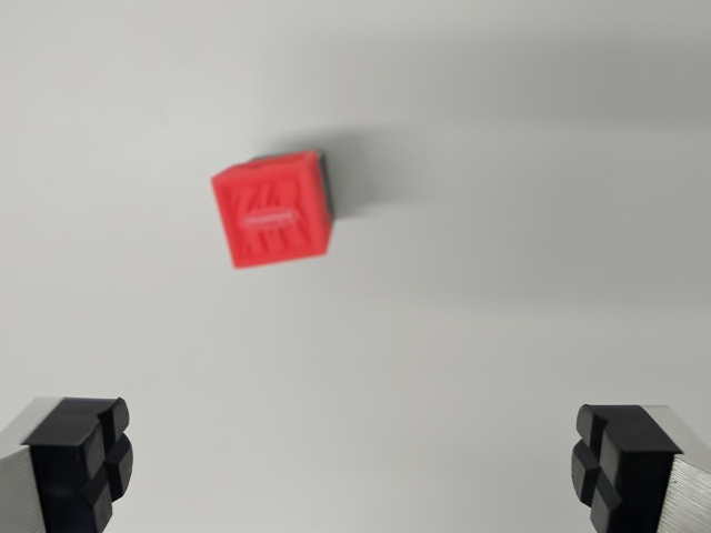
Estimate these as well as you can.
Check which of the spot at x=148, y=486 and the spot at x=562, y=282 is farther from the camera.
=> the spot at x=148, y=486
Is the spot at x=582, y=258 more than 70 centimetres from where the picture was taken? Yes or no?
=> no
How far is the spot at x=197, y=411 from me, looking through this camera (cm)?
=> approx. 47.2 centimetres
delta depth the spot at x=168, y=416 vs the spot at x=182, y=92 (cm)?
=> approx. 8.0 centimetres
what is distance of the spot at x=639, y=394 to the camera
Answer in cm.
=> approx. 45.5 centimetres
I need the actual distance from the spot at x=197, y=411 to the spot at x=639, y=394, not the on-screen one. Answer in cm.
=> approx. 36.1 centimetres
